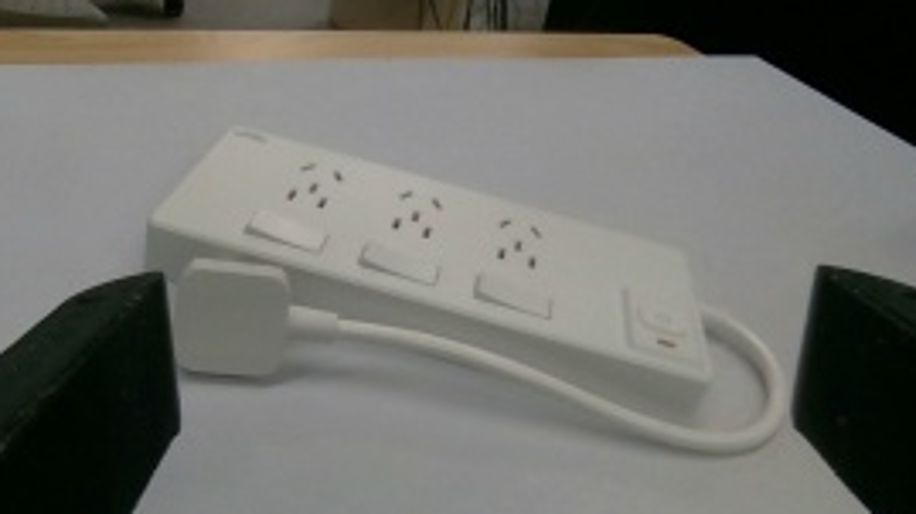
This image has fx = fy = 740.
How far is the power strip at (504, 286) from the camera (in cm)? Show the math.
Actual size ≈ 20.9 cm
Edge pixels: (176, 194), (707, 344)
Size in the image = √((707 − 176)² + (344 − 194)²) = 552 px
Depth = focal length × actual size / size in the image = 740 × 20.9 / 552 = 28.0 cm
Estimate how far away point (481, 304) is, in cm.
26.8
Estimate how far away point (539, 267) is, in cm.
29.6
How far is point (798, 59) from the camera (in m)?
1.13
